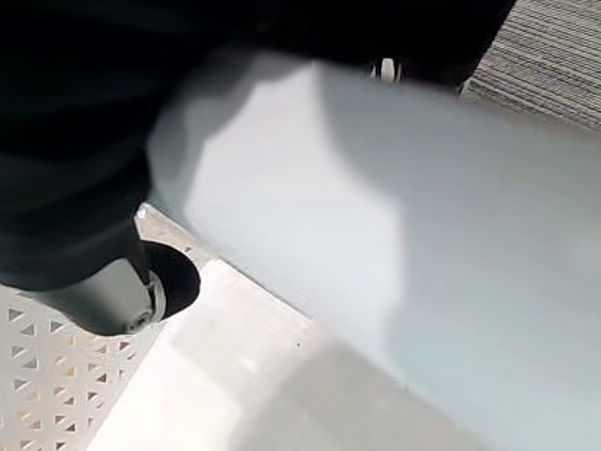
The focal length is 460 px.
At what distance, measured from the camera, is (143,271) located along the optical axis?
0.278ft

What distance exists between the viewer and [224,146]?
64 mm

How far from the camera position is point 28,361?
20.1 centimetres

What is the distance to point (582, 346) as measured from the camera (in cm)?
4.5

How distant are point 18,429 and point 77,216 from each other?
0.21 m

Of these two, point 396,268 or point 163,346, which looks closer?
point 396,268

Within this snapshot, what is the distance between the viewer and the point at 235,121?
63 millimetres

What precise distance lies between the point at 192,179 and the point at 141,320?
4.1cm

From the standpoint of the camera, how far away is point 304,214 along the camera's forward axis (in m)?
0.06

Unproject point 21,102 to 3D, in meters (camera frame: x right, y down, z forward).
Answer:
(-0.030, -0.013, 0.051)

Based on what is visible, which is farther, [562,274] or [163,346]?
[163,346]

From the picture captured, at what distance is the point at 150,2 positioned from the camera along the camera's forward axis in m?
0.05

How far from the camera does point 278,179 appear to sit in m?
0.06

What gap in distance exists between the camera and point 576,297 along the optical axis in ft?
0.15

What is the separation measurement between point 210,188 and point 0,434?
219 mm

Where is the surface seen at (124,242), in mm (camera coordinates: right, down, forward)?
(-29, 3, 75)

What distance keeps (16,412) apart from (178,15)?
226 mm

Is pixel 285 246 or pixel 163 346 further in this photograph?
pixel 163 346

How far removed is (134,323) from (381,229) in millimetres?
61

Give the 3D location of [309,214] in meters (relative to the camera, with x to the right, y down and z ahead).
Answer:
(0.001, -0.001, 0.061)
